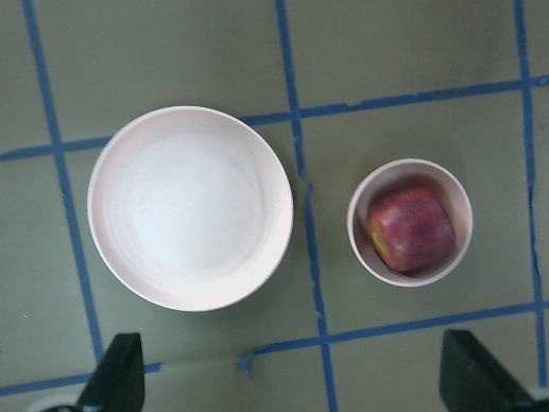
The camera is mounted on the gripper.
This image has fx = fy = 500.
[request] Please report the left/right offset of the apple from the gripper. Reply in plain English.
[reply] Roughly 12.5 cm to the right.
[request] The bowl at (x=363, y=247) — how far ahead of the fingertips along the approach axis? Reply in plain English.
[reply] Around 32.4 cm forward.
[request] How far ahead of your fingertips is the plate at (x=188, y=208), counting only the way the gripper faces? Reply in plain English.
[reply] 34.2 cm ahead.
[request] On which side, left or right, of the fingers is the bowl? Reply in plain English.
[reply] Easy: right.
[request] how far ahead along the gripper direction is the apple
Reply in plain English.
[reply] 29.5 cm more.
[request] How far to the left or right of where the gripper is pointing is the plate? Reply in plain English.
[reply] 8.6 cm to the left to line up with the plate.
